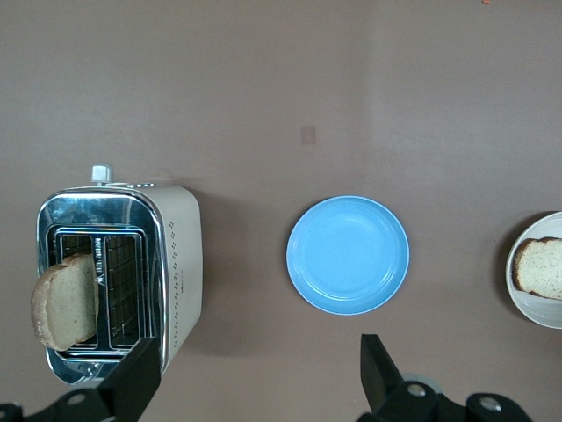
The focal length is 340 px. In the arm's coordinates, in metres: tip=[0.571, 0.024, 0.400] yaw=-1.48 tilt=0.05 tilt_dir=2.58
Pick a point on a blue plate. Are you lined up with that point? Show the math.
Blue plate: at (348, 251)
Spot straight below the gripper: (285, 220)
Error right in the image ≈ 0.103 m
Error up in the image ≈ -0.052 m
Image right, in the arm's axes = (cos(yaw), sin(yaw)) = (cos(-1.48), sin(-1.48)) = (0.091, -0.996)
Image up, in the arm's axes = (-sin(yaw), cos(yaw)) = (0.996, 0.091)
Move = error right * image right + error up * image up = 0.103 * (0.091, -0.996) + (-0.052) * (0.996, 0.091) = (-0.042, -0.107) m
Goal = tip + move = (0.571, 0.024) + (-0.042, -0.107) = (0.529, -0.083) m
Distance to move = sqrt((-0.042)^2 + (-0.107)^2) = 0.115 m
Lined up (within 0.02 m)? 0.115 >= 0.02, so no
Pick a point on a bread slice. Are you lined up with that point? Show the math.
Bread slice: at (65, 302)
Spot straight below the gripper: (285, 220)
Error right in the image ≈ -0.242 m
Error up in the image ≈ -0.059 m
Image right, in the arm's axes = (cos(yaw), sin(yaw)) = (cos(-1.48), sin(-1.48)) = (0.091, -0.996)
Image up, in the arm's axes = (-sin(yaw), cos(yaw)) = (0.996, 0.091)
Move = error right * image right + error up * image up = -0.242 * (0.091, -0.996) + (-0.059) * (0.996, 0.091) = (-0.081, 0.236) m
Goal = tip + move = (0.571, 0.024) + (-0.081, 0.236) = (0.490, 0.260) m
Distance to move = sqrt((-0.081)^2 + 0.236^2) = 0.250 m
Lined up (within 0.02 m)? 0.250 >= 0.02, so no
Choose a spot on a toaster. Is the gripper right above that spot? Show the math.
Toaster: at (139, 229)
Spot straight below the gripper: (285, 220)
Error right in the image ≈ -0.163 m
Error up in the image ≈ 0.020 m (as if seen from straight overhead; perspective puts the point's pixel below the landing spot)
Image right, in the arm's axes = (cos(yaw), sin(yaw)) = (cos(-1.48), sin(-1.48)) = (0.091, -0.996)
Image up, in the arm's axes = (-sin(yaw), cos(yaw)) = (0.996, 0.091)
Move = error right * image right + error up * image up = -0.163 * (0.091, -0.996) + 0.020 * (0.996, 0.091) = (0.005, 0.164) m
Goal = tip + move = (0.571, 0.024) + (0.005, 0.164) = (0.576, 0.188) m
Distance to move = sqrt(0.005^2 + 0.164^2) = 0.164 m
Lined up (within 0.02 m)? 0.164 >= 0.02, so no
